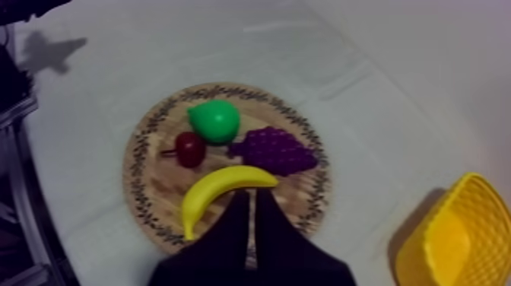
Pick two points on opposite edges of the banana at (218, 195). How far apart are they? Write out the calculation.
True size ≈ 12.3 cm
Edges: (182, 220), (259, 168)
Apparent size = √((259 − 182)² + (220 − 168)²) = 93 px
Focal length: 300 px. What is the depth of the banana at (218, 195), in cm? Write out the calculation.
Distance from the camera = focal length × true size / apparent size = 300 × 12.3 / 93 = 39.7 cm
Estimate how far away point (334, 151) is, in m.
0.476
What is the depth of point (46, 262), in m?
0.302
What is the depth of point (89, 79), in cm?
46.1
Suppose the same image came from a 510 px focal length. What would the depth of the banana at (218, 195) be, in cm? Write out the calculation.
Distance from the camera = focal length × true size / apparent size = 510 × 12.3 / 93 = 67.5 cm
